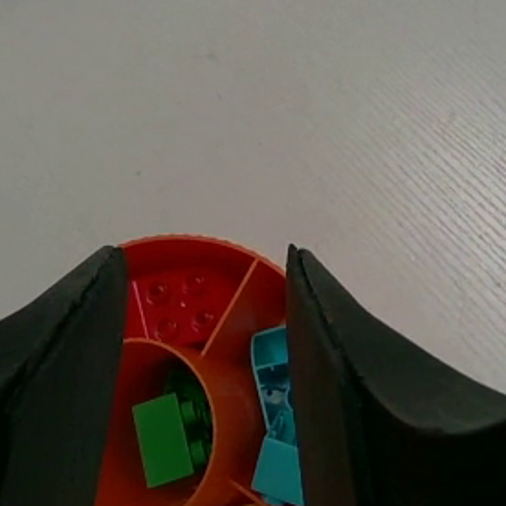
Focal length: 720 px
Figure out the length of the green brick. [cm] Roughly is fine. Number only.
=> 3
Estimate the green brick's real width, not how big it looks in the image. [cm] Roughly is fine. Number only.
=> 2
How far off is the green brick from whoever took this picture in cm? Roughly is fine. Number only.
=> 27
